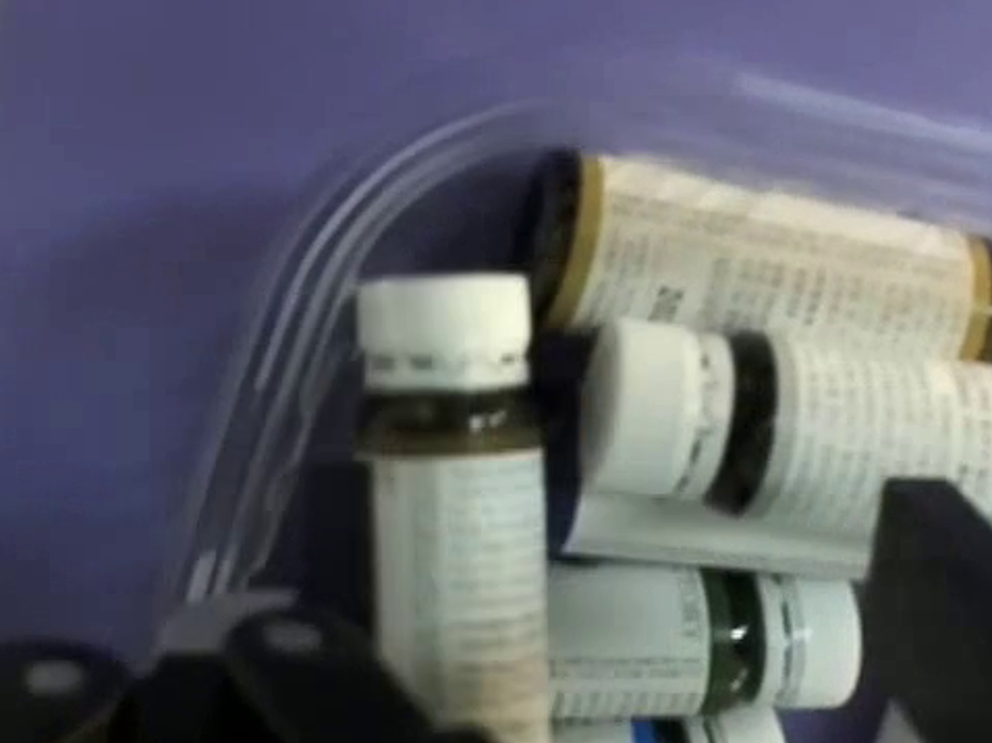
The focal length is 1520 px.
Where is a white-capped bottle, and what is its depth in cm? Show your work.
Location: (685, 640)
Edges: (704, 569), (704, 714)
Span in pixels = 714 - 569 = 145 px
True span: about 2.1 cm
Depth = focal length * true span / span in pixels = 1520 * 2.1 / 145 = 22.0 cm
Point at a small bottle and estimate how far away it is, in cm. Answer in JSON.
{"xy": [667, 245], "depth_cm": 20.0}
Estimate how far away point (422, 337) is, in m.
0.167
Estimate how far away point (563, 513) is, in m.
0.208
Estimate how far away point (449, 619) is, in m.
0.168
